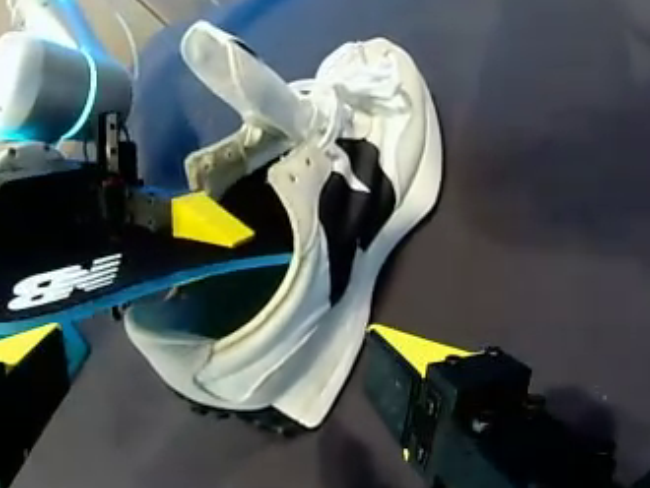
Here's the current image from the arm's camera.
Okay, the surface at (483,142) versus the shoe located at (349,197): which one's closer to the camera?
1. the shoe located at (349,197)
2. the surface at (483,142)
1
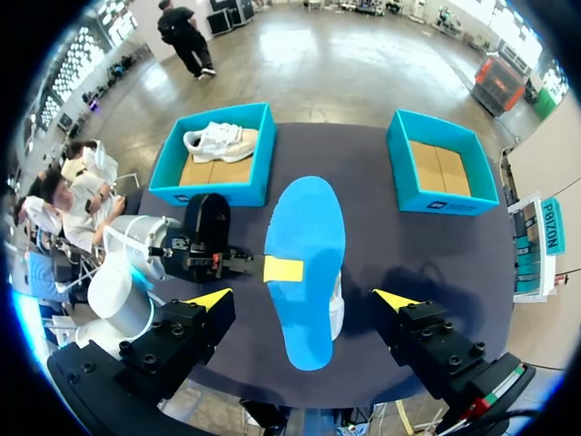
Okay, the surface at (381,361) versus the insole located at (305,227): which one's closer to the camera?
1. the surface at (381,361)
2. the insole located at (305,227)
2
